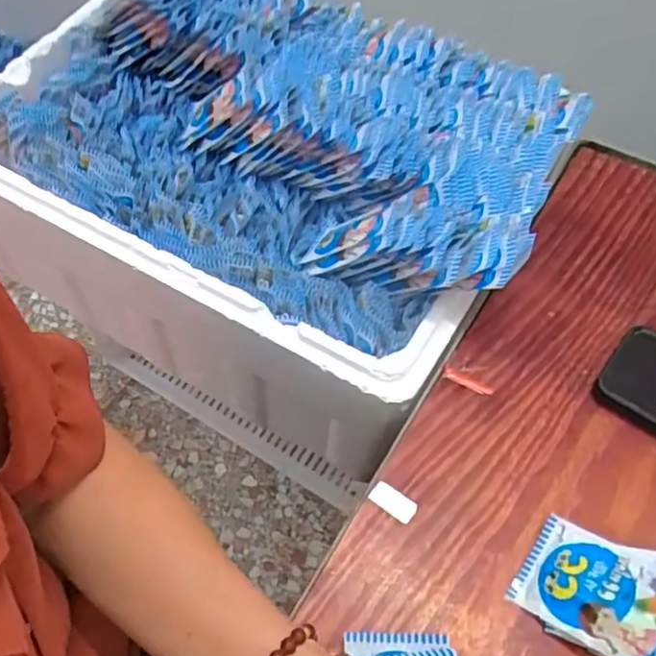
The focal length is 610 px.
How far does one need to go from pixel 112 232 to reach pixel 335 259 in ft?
0.678

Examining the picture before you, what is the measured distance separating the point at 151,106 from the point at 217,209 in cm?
18.4

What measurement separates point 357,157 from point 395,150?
1.32 inches

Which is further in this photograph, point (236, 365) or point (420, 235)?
point (236, 365)

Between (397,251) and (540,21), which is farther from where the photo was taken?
(540,21)

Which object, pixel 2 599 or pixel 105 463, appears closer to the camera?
pixel 2 599

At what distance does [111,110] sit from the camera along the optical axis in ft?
2.247

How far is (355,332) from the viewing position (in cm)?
52.0

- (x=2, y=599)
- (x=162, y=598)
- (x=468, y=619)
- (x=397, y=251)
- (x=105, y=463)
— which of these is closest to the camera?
(x=2, y=599)

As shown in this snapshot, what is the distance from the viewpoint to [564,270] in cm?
57.4

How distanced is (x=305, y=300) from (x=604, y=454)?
265mm

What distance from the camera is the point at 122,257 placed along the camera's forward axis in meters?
0.545

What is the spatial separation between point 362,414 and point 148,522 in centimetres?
24.4

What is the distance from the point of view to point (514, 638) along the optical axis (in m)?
0.399

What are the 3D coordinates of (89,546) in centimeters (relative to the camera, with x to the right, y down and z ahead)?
(-13.1, 12.0, 31.8)

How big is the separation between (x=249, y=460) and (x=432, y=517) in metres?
0.712

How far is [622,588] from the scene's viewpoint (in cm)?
39.3

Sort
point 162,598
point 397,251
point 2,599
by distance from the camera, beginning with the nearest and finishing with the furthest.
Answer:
1. point 2,599
2. point 162,598
3. point 397,251

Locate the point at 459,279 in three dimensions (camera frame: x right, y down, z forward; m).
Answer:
(0.102, -0.037, 0.500)

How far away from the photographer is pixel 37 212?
57.1 centimetres

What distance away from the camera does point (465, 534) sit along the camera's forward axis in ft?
1.420

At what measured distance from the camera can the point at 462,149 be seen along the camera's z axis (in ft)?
1.911

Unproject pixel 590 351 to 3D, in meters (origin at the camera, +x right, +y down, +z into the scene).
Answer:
(0.212, 0.020, 0.528)
